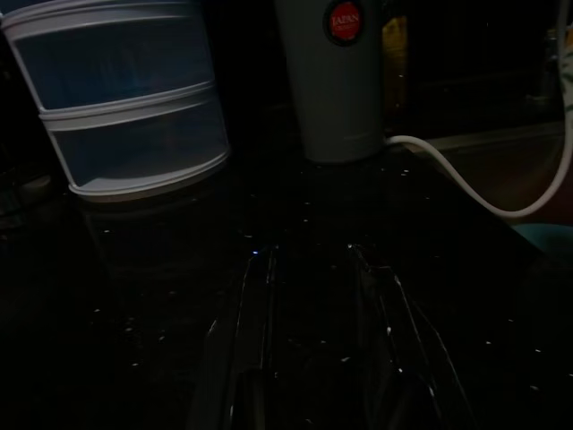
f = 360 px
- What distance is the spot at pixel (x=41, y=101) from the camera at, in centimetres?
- 40.4 cm
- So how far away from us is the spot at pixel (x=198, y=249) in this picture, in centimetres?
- 31.2 cm
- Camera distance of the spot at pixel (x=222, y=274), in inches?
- 10.7 in
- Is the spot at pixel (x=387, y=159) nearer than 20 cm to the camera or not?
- no
